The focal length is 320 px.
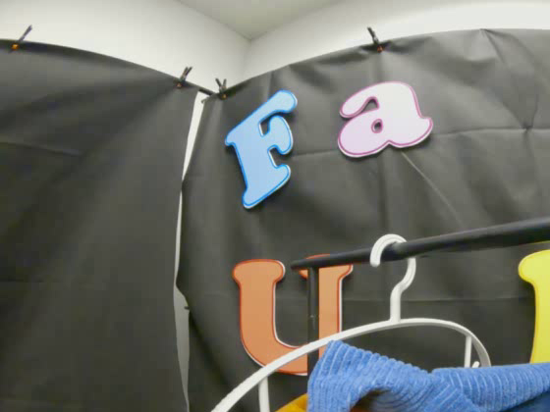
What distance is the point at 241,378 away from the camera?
2.004ft

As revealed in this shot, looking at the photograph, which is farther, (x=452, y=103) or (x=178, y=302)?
(x=178, y=302)

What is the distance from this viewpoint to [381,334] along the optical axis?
0.491 meters

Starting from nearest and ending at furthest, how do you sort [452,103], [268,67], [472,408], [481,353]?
[472,408]
[481,353]
[452,103]
[268,67]

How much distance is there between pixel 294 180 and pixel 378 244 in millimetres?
459

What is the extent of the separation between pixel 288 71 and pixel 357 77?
0.226m

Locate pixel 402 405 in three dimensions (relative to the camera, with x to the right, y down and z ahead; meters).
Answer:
(0.048, 0.089, 0.093)

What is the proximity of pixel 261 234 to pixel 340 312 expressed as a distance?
0.268 meters

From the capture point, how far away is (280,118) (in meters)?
0.770

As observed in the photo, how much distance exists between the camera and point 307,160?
27.44 inches

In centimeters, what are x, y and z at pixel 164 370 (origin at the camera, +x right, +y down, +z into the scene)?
(-28.7, 42.7, 62.7)

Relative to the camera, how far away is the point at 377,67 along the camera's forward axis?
2.277 ft

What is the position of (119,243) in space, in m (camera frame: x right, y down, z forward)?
(-0.378, 0.086, 0.688)

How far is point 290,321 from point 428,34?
87.0cm

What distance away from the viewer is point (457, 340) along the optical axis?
41.2cm

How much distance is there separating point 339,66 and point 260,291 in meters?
0.677

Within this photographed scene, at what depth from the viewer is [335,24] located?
1.405 meters

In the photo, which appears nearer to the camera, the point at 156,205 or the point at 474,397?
the point at 474,397

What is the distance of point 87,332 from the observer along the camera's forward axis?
0.561m

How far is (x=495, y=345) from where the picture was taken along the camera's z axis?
1.219ft

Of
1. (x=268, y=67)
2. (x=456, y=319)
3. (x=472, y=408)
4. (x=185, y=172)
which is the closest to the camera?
(x=472, y=408)

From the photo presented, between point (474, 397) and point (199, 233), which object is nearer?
point (474, 397)

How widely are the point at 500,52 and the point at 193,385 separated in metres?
1.209
